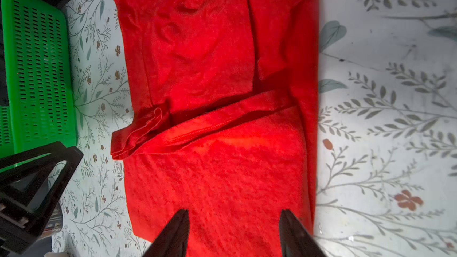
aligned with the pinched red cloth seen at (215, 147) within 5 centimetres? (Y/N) Y
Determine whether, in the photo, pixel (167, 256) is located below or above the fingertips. below
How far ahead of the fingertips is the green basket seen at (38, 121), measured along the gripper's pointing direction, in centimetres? 24.2 centimetres
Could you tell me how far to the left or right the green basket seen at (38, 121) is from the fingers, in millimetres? left 370 millimetres
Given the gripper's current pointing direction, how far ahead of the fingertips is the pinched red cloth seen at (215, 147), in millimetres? 101 millimetres
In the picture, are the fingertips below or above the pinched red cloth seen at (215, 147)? below
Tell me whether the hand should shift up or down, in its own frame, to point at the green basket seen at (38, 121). down
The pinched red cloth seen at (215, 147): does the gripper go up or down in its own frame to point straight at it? down
